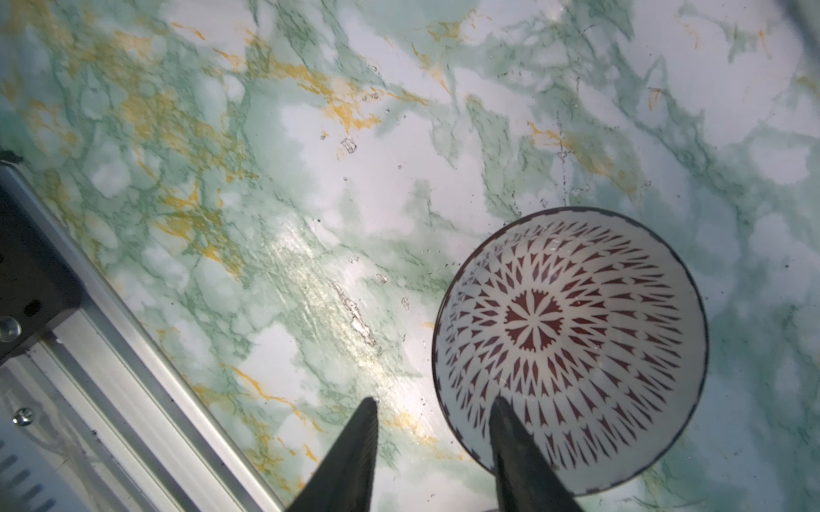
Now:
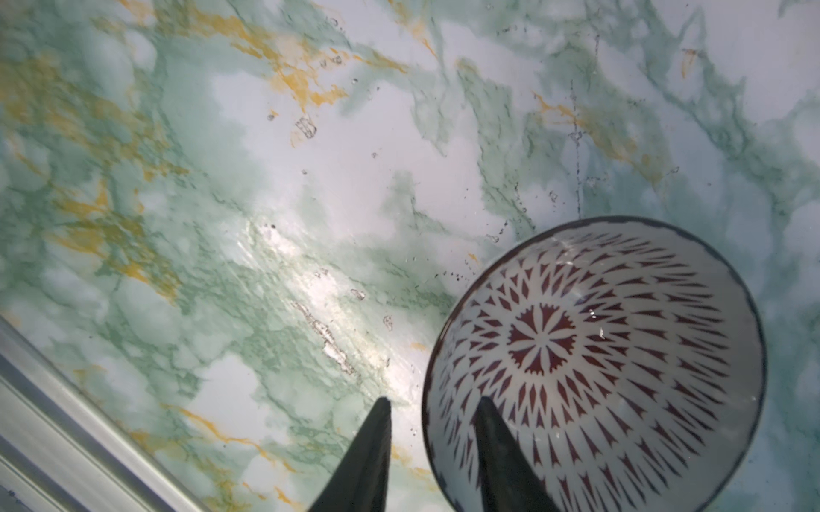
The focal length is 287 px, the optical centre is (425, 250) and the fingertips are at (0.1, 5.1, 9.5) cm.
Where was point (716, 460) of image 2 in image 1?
[675, 415]
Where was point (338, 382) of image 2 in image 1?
[362, 352]
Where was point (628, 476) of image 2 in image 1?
[604, 433]
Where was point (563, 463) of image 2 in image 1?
[550, 423]
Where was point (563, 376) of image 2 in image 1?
[553, 354]
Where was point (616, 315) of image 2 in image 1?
[595, 300]
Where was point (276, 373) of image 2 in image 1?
[312, 342]
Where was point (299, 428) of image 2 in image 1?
[328, 391]
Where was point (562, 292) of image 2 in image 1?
[550, 279]
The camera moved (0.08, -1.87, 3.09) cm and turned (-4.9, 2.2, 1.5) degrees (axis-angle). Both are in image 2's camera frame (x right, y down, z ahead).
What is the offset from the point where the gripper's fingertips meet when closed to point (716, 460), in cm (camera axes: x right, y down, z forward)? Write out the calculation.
Same point in image 1: (675, 415)
Lens distortion: small
Corrected for the turn = (675, 415) rotated by (4.9, -2.2, -1.5) degrees = (650, 373)
Parallax in y = 373 - 460 = -87 px
Pixels from centre = 373 - 250 = 123 px
Depth = (focal length × move down - pixels from centre × move ahead) / parallax = (287 × (-1.87) - 123 × 3.09) / (-87) = (-536.69 - 380.07) / (-87) = -916.76 / (-87) = 10.5 cm
Right of the camera ≈ 10.7 cm
Down from the camera ≈ 7.3 cm
Offset = (right, down, depth) - fingertips = (10.7, 7.3, 10.5) - (0.1, 5.1, 9.5) = (10.6, 2.2, 1.0) cm
Would the fingertips close on that exact spot? no
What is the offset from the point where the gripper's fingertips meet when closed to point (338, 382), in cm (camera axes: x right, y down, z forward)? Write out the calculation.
Same point in image 1: (362, 352)
Lens distortion: small
Corrected for the turn = (362, 352) rotated by (4.9, -2.2, -1.5) degrees = (355, 328)
Parallax in y = 328 - 382 = -54 px
Pixels from centre = 328 - 250 = 78 px
Depth = (focal length × move down - pixels from centre × move ahead) / parallax = (287 × (-1.87) - 78 × 3.09) / (-54) = (-536.69 - 241.02) / (-54) = -777.71 / (-54) = 14.4 cm
Right of the camera ≈ -4.4 cm
Down from the camera ≈ 6.2 cm
Offset = (right, down, depth) - fingertips = (-4.4, 6.2, 14.4) - (0.1, 5.1, 9.5) = (-4.5, 1.1, 4.9) cm
Would the fingertips close on that exact spot? no
